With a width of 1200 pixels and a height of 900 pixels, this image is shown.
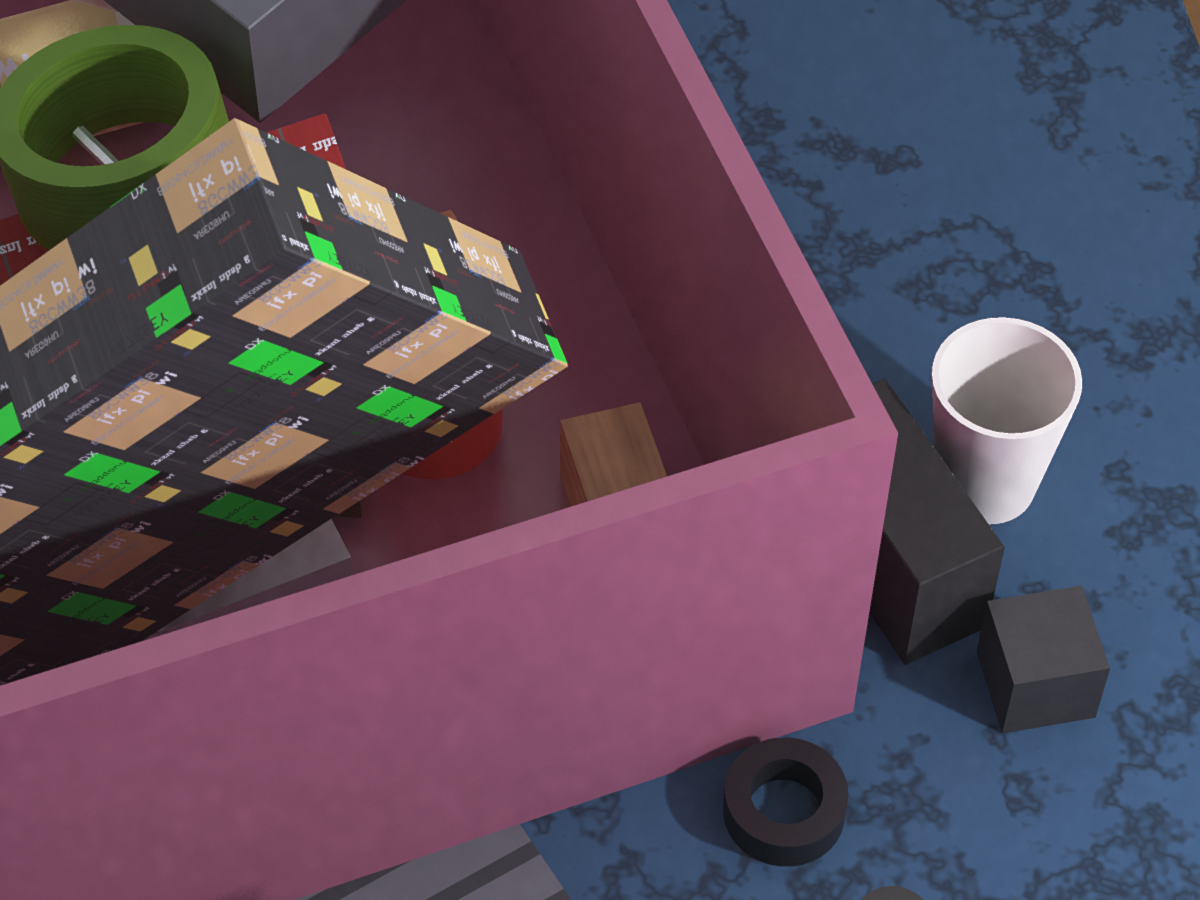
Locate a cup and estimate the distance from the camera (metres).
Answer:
[1002,397], 1.436 metres

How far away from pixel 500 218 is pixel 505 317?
304mm

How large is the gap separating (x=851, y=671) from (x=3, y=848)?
0.380m

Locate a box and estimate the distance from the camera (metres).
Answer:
(232,382), 1.173 metres

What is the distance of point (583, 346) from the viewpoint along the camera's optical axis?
1490 mm

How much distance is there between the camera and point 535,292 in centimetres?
128.0

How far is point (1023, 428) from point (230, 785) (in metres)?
0.435

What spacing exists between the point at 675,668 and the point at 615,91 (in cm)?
28.4

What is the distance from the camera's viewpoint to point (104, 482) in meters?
1.207

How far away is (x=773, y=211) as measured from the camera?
1.261m

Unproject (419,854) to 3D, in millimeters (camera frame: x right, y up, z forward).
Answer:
(-79, -176, 1333)

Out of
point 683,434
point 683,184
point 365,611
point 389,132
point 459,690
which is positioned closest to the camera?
point 365,611

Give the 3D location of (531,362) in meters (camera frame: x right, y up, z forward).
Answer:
(-0.028, 0.036, 1.252)

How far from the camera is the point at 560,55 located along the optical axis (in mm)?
1483

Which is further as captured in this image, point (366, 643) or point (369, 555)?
point (369, 555)

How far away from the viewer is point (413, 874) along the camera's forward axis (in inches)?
52.39

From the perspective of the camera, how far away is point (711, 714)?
1.330 m

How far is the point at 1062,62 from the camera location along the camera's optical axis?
160.3 cm

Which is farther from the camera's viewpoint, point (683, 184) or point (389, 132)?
point (389, 132)
